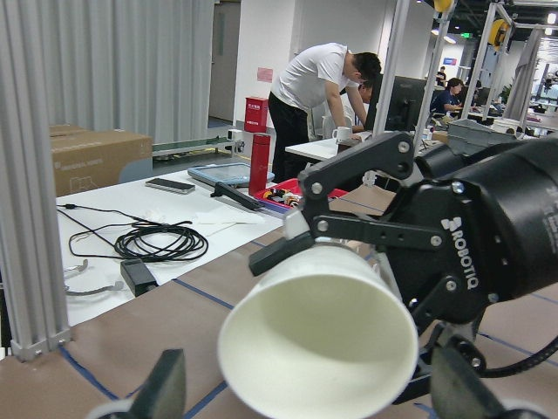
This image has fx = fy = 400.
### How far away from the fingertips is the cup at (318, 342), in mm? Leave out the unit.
70

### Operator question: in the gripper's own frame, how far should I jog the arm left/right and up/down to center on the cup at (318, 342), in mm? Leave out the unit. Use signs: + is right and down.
8, 24

